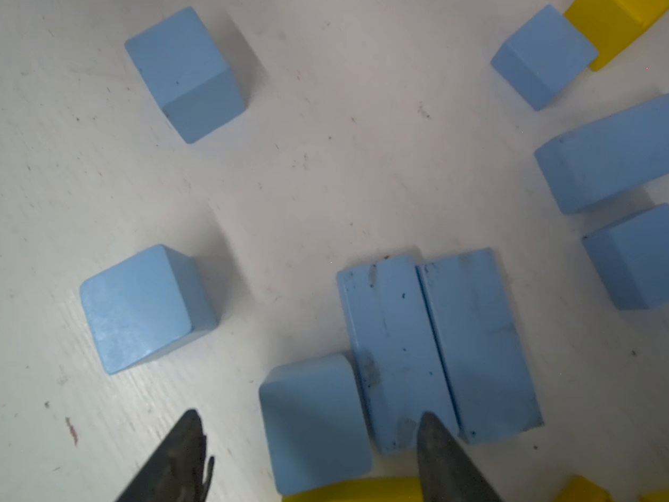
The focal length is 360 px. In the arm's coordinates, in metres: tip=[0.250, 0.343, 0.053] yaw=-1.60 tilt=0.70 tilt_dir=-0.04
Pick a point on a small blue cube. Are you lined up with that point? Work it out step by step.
Small blue cube: at (316, 428)
Spot straight below the gripper: (315, 415)
Offset right in the picture ~ 0.000 m
Offset up in the picture ~ -0.004 m
Picture right, in the arm's axes = (cos(yaw), sin(yaw)) = (cos(-1.60), sin(-1.60)) = (-0.029, -1.000)
Picture up, in the arm's axes = (-sin(yaw), cos(yaw)) = (1.000, -0.029)
Move = offset right * picture right + offset up * picture up = 0.000 * (-0.029, -1.000) + (-0.004) * (1.000, -0.029) = (-0.004, 0.000) m
New position = tip + move = (0.250, 0.343) + (-0.004, 0.000) = (0.246, 0.343) m
Length of the move = sqrt((-0.004)**2 + 0.000**2) = 0.004 m
Lined up (within 0.02 m)? 0.004 < 0.02, so yes
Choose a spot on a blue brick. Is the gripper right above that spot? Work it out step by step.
Blue brick: at (180, 64)
Spot straight below the gripper: (315, 415)
Offset right in the picture ~ -0.051 m
Offset up in the picture ~ 0.113 m
Picture right, in the arm's axes = (cos(yaw), sin(yaw)) = (cos(-1.60), sin(-1.60)) = (-0.029, -1.000)
Picture up, in the arm's axes = (-sin(yaw), cos(yaw)) = (1.000, -0.029)
Move = offset right * picture right + offset up * picture up = -0.051 * (-0.029, -1.000) + 0.113 * (1.000, -0.029) = (0.114, 0.048) m
New position = tip + move = (0.250, 0.343) + (0.114, 0.048) = (0.364, 0.391) m
Length of the move = sqrt(0.114**2 + 0.048**2) = 0.124 m
Lined up (within 0.02 m)? 0.124 >= 0.02, so no
